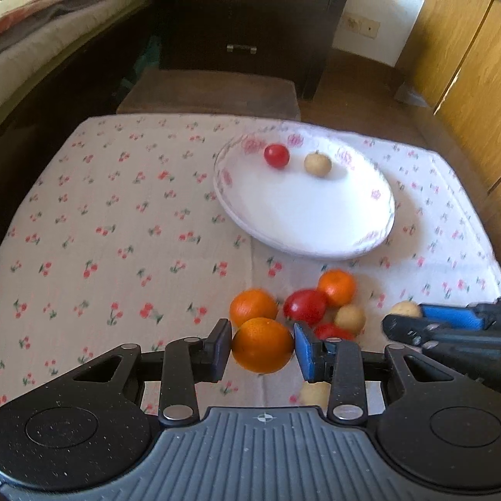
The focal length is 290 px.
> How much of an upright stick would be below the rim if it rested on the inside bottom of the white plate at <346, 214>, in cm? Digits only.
3.0
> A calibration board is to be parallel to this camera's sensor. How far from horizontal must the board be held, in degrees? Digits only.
35
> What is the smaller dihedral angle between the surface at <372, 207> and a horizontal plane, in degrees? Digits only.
46
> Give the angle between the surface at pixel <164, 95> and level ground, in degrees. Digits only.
3
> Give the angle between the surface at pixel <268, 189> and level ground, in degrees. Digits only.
3
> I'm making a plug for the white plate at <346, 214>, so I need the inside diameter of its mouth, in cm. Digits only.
17.8
